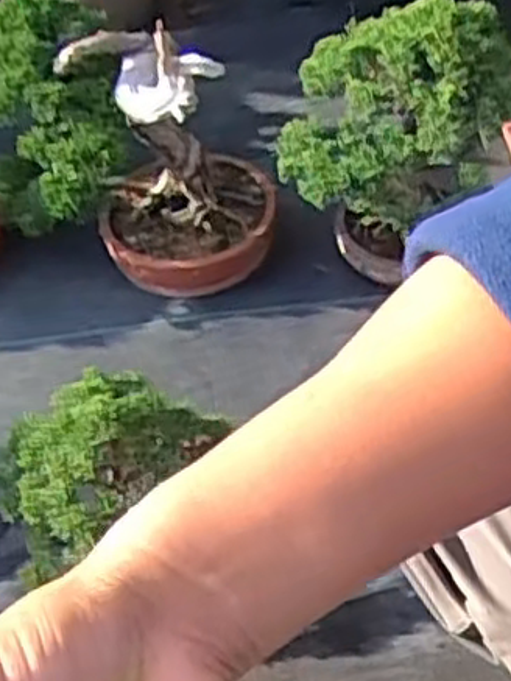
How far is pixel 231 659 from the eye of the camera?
0.320 m

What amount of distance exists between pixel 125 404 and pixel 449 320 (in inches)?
15.14

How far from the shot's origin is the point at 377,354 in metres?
0.362

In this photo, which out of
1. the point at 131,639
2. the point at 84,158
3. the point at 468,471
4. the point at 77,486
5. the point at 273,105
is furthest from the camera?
the point at 273,105

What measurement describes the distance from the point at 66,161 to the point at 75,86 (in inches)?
2.71

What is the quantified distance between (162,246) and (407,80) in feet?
1.018

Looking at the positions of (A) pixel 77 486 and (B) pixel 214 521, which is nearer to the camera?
(B) pixel 214 521

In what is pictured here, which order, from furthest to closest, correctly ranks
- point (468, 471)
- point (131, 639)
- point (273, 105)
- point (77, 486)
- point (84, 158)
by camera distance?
point (273, 105) → point (84, 158) → point (77, 486) → point (468, 471) → point (131, 639)

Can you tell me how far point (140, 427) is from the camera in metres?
0.705

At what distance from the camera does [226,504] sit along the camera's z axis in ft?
1.073

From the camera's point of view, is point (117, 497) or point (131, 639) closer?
point (131, 639)

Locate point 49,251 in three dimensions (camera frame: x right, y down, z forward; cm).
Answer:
(-20.7, -8.8, 102.8)

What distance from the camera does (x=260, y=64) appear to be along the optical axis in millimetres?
1278

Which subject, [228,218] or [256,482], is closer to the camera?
[256,482]

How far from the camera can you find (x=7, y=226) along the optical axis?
103.3cm

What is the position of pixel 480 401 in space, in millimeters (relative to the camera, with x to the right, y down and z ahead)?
(74, 20, 338)

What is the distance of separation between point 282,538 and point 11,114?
0.708 metres

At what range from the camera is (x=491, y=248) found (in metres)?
0.345

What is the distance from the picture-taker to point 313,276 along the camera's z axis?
1.017 meters

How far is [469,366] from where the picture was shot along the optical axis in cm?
34.0

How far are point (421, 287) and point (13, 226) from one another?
0.730 meters

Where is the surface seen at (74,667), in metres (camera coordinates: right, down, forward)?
(-0.054, 0.096, 0.292)

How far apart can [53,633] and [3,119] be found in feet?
2.406
